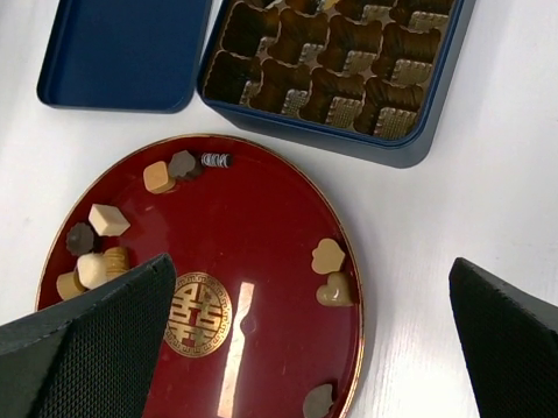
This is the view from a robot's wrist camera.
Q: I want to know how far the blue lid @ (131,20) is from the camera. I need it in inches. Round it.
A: It's about 19in away.
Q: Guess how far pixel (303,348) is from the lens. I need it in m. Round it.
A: I'd say 0.35m.
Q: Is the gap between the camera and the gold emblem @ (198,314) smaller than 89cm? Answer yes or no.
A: Yes.
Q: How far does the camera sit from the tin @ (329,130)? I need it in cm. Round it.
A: The camera is 32cm from the tin @ (329,130).
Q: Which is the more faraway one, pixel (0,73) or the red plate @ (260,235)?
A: Pixel (0,73) sits farther back.
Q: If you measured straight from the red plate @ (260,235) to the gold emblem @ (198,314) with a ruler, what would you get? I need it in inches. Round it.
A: They're about 3in apart.
